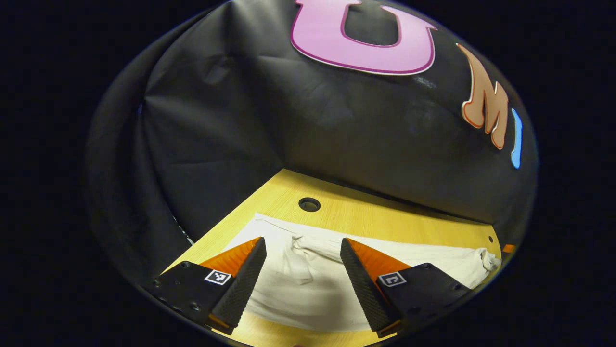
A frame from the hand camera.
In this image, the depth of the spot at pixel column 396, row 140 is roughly 27.4 centimeters.
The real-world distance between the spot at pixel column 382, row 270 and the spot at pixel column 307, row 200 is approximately 30.6 centimeters.
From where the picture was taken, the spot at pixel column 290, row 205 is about 35.5 centimeters away.
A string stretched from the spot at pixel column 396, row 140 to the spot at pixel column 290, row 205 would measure 28.7 centimeters.
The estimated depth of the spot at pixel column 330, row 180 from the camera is 45.3 centimeters.
